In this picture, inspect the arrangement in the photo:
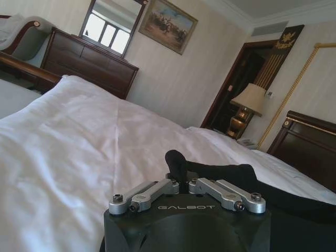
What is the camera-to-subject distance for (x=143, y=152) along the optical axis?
71.3 cm

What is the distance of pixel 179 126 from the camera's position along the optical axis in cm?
167.2

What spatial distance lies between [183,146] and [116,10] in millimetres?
2833

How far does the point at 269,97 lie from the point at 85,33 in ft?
9.003

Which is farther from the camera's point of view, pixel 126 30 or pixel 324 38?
pixel 126 30

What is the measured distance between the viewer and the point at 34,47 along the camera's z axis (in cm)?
267.7

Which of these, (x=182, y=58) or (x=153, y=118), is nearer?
(x=153, y=118)

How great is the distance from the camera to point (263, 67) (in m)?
2.955

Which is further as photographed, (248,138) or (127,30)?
(127,30)

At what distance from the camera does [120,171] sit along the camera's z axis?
0.510m

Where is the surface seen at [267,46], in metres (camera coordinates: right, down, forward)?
(1.492, -1.255, 3.119)

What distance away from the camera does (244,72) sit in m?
3.688

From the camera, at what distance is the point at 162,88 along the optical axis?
3.611 meters

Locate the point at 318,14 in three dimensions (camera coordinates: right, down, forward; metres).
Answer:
(1.788, -1.369, 2.468)

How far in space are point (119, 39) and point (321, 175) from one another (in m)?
3.083

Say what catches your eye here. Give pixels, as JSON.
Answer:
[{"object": "black T-shirt", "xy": [223, 172]}]

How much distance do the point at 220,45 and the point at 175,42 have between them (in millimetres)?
829

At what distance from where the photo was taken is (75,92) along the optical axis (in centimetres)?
106.7
